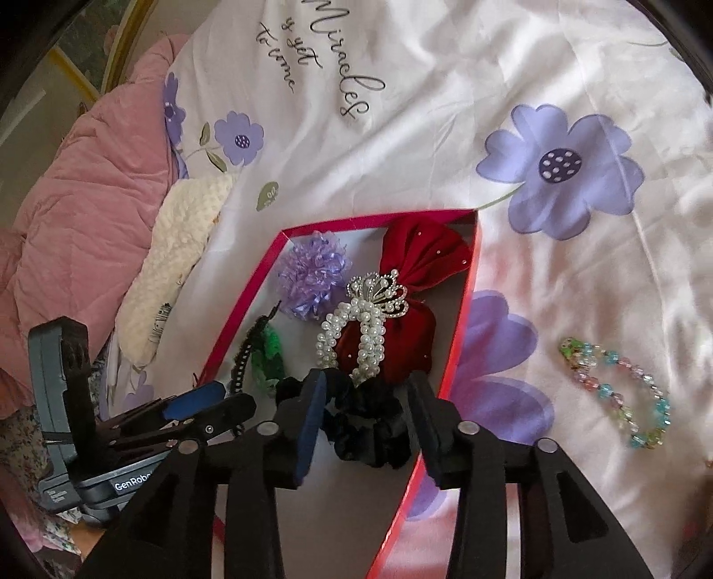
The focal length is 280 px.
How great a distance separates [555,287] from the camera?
5.86 inches

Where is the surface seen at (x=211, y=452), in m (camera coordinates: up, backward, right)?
(-0.045, -0.066, -0.046)

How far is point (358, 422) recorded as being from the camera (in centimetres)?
15.5

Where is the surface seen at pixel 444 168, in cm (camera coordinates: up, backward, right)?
(12.9, -22.7, 7.8)

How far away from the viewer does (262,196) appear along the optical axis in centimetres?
40.5

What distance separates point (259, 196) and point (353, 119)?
202 mm

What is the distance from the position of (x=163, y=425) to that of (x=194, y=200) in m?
0.504

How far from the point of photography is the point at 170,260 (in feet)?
1.448

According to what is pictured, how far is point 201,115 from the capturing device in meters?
0.407

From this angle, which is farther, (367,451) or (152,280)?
(152,280)

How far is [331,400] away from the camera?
16.8 cm

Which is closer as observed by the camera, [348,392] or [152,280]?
[348,392]

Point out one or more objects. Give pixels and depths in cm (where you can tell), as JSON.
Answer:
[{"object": "pastel beaded bracelet", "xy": [624, 392]}, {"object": "white bedsheet", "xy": [401, 134], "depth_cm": 26.3}, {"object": "cream bobbled blanket", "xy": [178, 250], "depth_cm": 45.2}, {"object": "red box", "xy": [468, 285], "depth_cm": 15.1}, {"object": "pink quilted comforter", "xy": [85, 178]}]

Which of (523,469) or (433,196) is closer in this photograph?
(523,469)

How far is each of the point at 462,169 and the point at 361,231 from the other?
11.2 cm

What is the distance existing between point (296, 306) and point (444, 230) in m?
0.127

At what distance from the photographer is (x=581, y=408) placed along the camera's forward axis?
3.96 inches

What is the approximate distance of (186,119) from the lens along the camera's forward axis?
1.371 ft
